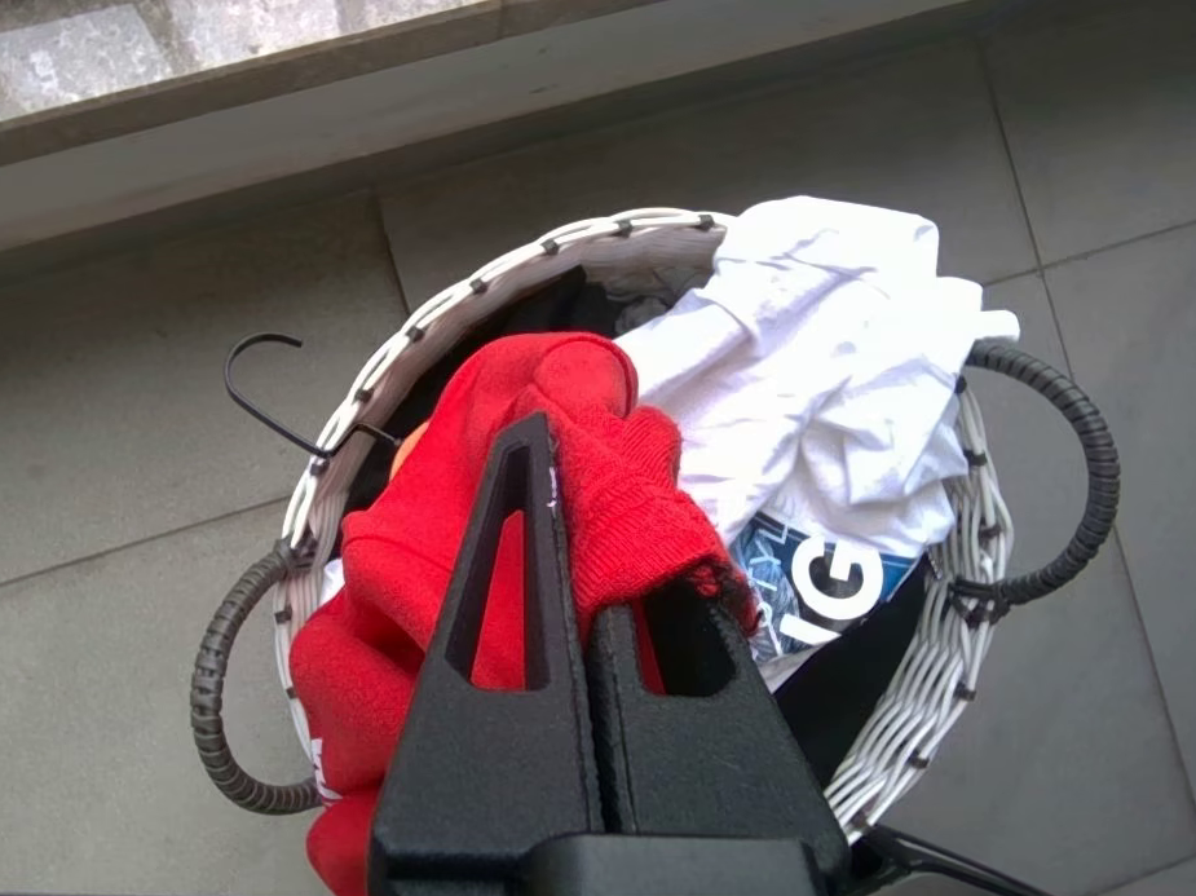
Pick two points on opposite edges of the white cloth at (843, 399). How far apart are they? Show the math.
Real size ≈ 18.3 cm
Opposite edges: (716, 254), (952, 523)
Size in the image = √((952 − 716)² + (523 − 254)²) = 358 px
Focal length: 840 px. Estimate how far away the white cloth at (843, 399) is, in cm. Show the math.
Distance = focal length × real size ÷ size in the image = 840 × 18.3 ÷ 358 = 42.9 cm
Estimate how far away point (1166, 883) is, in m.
0.80
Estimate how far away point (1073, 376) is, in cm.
79.2
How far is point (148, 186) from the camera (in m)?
0.58
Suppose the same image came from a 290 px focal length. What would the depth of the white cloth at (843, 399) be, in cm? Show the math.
Distance = focal length × real size ÷ size in the image = 290 × 18.3 ÷ 358 = 14.8 cm
